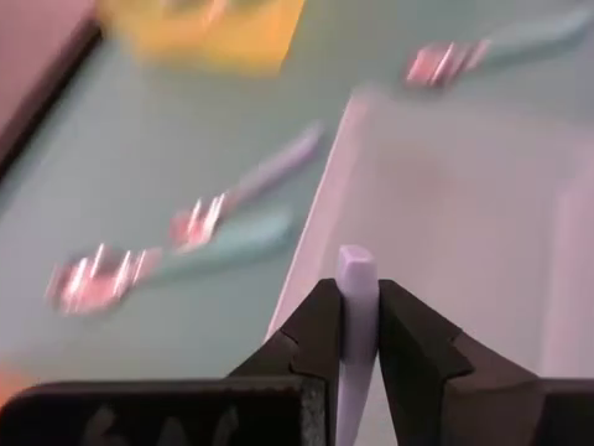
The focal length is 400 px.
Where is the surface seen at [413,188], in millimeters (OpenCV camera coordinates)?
(100, -29, 336)

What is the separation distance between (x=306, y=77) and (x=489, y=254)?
0.788 feet

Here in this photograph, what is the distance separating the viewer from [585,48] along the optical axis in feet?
1.205

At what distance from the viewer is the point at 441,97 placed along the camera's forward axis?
1.209 ft

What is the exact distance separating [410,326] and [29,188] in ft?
1.372

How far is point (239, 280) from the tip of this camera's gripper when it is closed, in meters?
0.230

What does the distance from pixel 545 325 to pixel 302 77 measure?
30.6cm

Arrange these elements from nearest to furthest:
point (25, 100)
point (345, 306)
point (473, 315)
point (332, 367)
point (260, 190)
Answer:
point (332, 367), point (345, 306), point (473, 315), point (260, 190), point (25, 100)

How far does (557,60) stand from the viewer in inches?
14.45

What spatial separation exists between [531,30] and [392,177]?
0.217 m

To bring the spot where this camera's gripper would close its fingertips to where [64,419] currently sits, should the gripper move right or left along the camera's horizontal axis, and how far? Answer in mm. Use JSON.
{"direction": "left", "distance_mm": 38}

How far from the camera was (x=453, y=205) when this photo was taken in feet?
1.070

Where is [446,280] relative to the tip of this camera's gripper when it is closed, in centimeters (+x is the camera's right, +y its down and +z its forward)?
(9.9, 2.4, 19.5)

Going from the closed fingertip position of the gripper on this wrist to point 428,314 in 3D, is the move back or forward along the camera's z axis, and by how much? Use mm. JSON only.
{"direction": "back", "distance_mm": 27}

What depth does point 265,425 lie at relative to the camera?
0.037 metres

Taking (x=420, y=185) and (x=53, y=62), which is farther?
(x=53, y=62)

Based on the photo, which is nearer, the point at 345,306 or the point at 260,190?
the point at 345,306

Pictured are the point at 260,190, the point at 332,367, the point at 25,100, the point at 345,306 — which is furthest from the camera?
the point at 25,100

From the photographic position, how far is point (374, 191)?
1.117 feet

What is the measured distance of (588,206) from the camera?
31.0cm

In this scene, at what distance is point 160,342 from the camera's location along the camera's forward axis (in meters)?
0.318

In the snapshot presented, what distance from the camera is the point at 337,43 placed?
41.2 centimetres

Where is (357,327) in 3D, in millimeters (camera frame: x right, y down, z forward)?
(14, 25, 95)

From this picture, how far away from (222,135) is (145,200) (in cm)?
9.1

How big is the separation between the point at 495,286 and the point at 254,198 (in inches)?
8.22

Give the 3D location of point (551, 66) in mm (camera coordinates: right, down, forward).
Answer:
(242, -149, 365)

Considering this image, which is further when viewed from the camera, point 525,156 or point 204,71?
point 204,71
